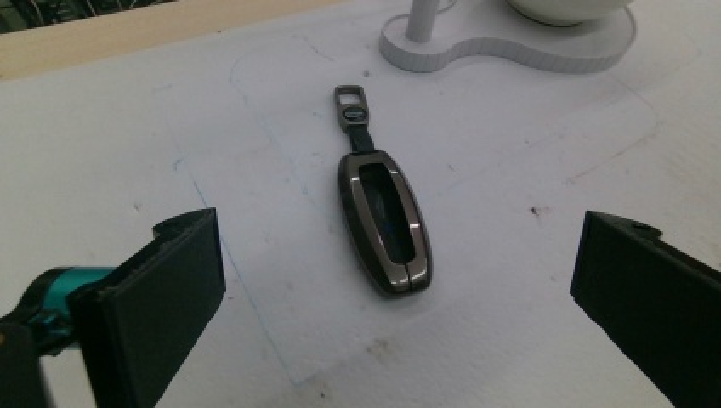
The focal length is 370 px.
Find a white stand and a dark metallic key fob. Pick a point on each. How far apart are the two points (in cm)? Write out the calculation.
White stand: at (478, 28), depth ≈ 30.8 cm
Dark metallic key fob: at (386, 226), depth ≈ 19.3 cm
Difference across the image ≈ 18.1 cm
Depth difference = 30.8 − 19.3 = 11.5 cm
Straight-line distance = √(difference across the image² + depth difference²) = √(18.1² + 11.5²) = 21.4 cm
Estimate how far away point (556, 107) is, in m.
0.285
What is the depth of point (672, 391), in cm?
6.9
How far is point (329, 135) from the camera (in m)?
0.245
